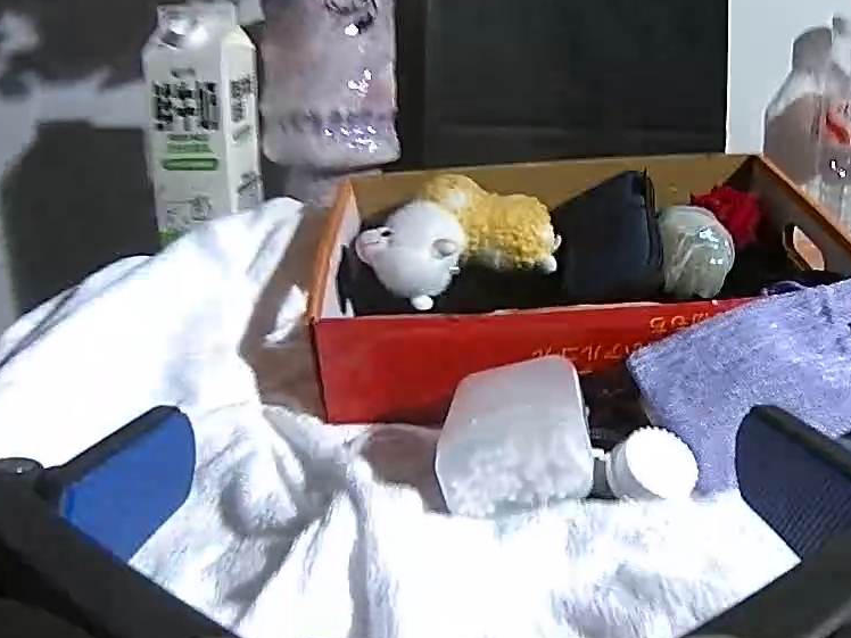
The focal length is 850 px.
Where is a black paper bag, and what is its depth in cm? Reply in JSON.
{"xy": [575, 15], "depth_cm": 69.6}
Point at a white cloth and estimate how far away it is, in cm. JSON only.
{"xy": [308, 528], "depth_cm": 31.7}
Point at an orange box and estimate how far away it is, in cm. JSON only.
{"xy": [385, 369], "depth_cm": 44.8}
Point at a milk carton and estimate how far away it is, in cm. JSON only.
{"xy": [195, 60], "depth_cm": 65.0}
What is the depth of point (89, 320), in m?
0.46
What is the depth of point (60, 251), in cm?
89.0
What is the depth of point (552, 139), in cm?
71.2
